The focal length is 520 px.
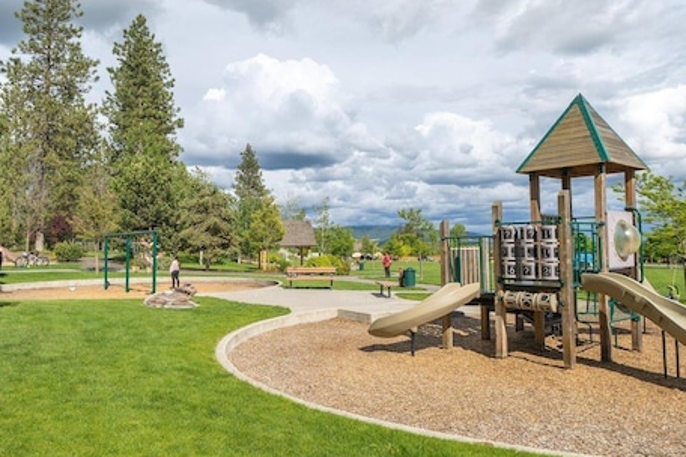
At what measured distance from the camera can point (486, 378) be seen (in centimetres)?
915

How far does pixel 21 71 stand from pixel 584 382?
59612mm

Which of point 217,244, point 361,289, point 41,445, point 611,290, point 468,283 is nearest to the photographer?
point 41,445

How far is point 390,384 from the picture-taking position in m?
8.77

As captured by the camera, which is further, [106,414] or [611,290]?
[611,290]

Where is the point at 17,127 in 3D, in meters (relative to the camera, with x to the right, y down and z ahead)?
(-33.45, -10.43, 53.02)

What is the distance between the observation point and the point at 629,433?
21.2 feet

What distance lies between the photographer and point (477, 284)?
11355 mm

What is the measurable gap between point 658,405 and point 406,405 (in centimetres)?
357

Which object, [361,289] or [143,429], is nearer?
[143,429]

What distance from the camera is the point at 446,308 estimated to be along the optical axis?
35.1 feet

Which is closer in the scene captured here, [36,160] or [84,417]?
[84,417]

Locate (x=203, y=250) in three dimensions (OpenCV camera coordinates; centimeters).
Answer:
(-1202, 187, 4506)

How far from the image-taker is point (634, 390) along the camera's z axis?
27.5 ft

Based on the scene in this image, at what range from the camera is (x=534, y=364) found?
10.1 metres

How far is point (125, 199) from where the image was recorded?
4330cm

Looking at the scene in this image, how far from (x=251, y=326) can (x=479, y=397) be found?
265 inches

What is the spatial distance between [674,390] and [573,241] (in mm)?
3264

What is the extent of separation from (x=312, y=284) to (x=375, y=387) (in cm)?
1980

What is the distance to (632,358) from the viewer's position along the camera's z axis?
10.7 m

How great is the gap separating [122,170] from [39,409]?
4394cm

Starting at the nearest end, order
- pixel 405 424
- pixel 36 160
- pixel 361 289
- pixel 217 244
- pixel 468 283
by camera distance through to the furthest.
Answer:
pixel 405 424
pixel 468 283
pixel 361 289
pixel 217 244
pixel 36 160

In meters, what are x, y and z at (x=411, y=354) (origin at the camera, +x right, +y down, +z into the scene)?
(1.42, 2.62, 11.02)
